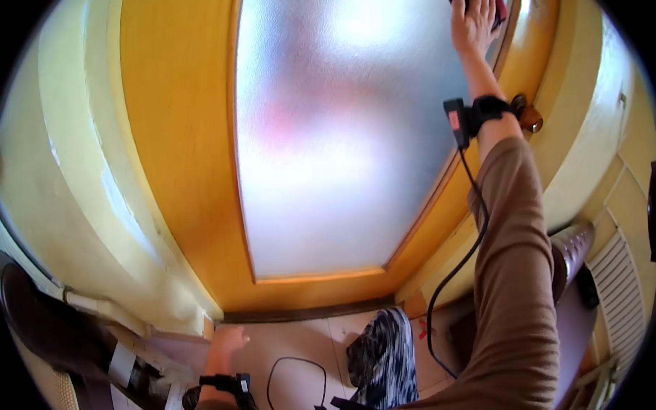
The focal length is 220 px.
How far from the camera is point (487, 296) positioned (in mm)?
172

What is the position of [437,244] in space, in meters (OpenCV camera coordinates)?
(0.397, 0.143, 0.729)

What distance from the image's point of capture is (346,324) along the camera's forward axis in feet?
2.92

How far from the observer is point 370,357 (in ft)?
1.49

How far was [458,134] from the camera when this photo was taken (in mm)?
248

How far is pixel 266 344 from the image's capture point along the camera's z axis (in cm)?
68.8

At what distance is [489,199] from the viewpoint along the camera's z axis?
0.20 metres

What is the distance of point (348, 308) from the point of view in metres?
0.90

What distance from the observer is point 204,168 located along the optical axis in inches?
12.57

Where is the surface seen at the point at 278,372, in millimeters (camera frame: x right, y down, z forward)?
(-164, 558, 572)

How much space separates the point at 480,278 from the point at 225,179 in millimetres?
387

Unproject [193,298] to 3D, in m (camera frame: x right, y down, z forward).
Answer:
(-0.421, 0.289, 0.552)

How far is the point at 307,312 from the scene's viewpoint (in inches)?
33.22
